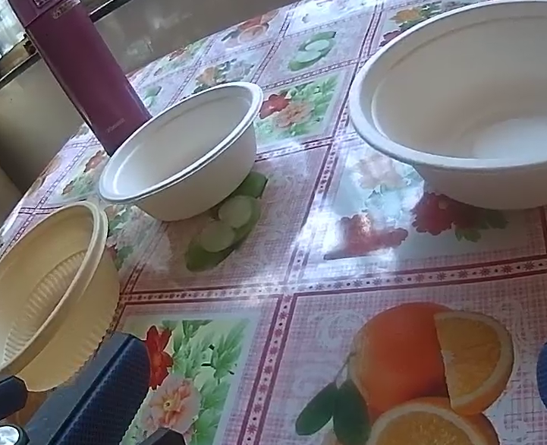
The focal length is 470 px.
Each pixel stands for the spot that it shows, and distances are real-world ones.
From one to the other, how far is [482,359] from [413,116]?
0.134 m

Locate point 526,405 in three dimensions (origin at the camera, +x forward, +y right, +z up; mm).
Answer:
(132, 83, -63)

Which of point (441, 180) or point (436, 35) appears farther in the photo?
point (436, 35)

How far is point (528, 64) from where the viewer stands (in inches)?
8.81

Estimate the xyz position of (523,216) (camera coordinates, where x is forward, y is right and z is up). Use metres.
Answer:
(0.188, 0.111, 0.002)

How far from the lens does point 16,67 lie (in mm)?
1609

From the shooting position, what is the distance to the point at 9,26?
1.638 meters

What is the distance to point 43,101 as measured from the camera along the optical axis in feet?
5.492

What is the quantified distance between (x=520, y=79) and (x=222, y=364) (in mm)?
220

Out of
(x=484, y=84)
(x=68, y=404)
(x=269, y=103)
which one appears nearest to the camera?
(x=68, y=404)

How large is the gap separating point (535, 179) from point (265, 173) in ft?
0.637

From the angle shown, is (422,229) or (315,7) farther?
(315,7)

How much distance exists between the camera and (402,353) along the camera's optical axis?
0.172 metres

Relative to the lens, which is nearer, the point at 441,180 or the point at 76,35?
the point at 441,180

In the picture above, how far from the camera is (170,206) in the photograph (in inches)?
11.37

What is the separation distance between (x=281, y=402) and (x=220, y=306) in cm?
7.2

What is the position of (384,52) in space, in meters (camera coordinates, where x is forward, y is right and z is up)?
(0.237, 0.059, 0.092)

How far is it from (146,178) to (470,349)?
0.873ft

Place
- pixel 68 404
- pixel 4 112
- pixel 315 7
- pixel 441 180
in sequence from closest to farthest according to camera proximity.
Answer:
pixel 68 404, pixel 441 180, pixel 315 7, pixel 4 112

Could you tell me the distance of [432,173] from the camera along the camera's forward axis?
17.4 cm

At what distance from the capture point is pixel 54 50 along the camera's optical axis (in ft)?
1.315

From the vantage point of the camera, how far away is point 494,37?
0.230m

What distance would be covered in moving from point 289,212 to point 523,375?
0.162 meters
